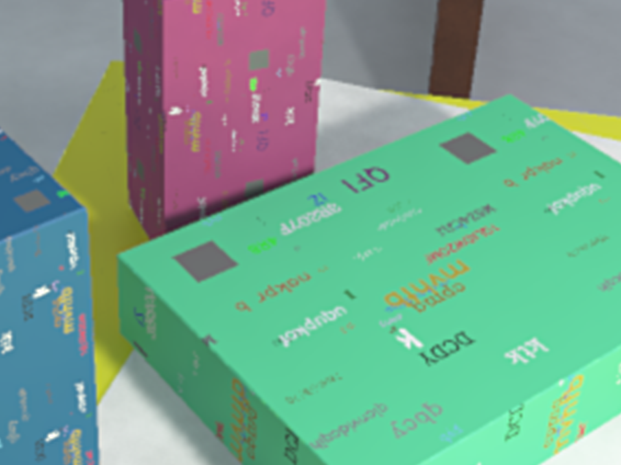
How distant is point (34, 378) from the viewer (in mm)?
475

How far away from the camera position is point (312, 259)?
26.28 inches

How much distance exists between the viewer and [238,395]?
606mm

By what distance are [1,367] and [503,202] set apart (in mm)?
339

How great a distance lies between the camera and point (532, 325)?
63.7cm

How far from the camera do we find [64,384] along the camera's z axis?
1.600 feet

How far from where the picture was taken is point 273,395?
59.0cm

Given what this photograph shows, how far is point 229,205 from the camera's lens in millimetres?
734

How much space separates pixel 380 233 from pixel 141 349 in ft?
0.45

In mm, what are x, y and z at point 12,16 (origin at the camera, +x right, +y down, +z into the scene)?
(-529, -382, 2282)

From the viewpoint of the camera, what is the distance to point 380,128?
86.7 cm

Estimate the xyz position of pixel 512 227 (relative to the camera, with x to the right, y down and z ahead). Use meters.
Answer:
(0.108, -0.003, 0.699)

